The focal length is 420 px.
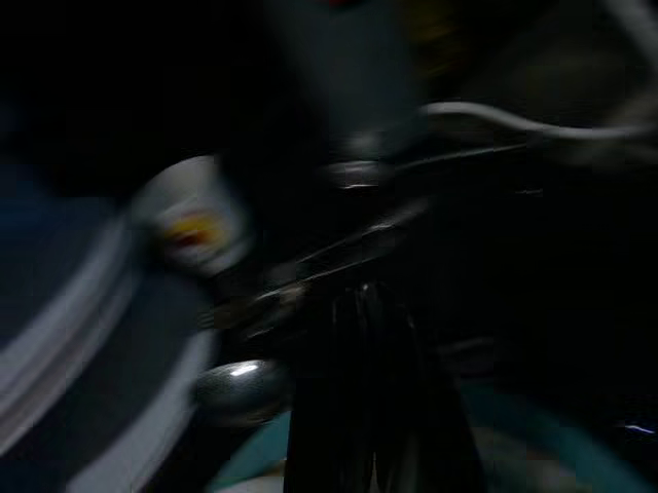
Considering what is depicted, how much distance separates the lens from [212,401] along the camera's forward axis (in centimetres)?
25.0

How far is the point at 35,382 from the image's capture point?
0.643ft

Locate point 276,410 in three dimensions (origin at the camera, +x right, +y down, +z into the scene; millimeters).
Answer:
(-36, 99, 243)

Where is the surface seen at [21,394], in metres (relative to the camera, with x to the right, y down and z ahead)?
(-0.147, 0.071, 0.191)

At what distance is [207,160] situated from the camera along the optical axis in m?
0.365

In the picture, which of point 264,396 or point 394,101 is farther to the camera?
point 394,101

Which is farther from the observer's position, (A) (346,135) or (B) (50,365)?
(A) (346,135)

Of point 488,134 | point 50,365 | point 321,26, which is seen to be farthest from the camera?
point 488,134

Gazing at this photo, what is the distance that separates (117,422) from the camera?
0.261 metres

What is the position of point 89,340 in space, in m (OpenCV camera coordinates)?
(-0.135, 0.054, 0.224)

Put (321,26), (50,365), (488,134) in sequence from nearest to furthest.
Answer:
(50,365)
(321,26)
(488,134)

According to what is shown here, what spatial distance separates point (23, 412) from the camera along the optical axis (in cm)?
19.3

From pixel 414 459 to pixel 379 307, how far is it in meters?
0.033

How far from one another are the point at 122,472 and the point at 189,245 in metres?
0.170

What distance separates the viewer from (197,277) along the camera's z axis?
0.353 m

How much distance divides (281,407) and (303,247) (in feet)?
0.454

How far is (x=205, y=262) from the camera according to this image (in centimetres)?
36.0

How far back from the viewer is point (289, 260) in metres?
0.340

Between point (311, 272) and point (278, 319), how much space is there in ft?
0.150

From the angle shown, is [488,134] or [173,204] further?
[488,134]

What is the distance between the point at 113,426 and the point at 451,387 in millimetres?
262

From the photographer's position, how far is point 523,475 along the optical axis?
0.516 ft

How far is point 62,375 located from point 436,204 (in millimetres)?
264
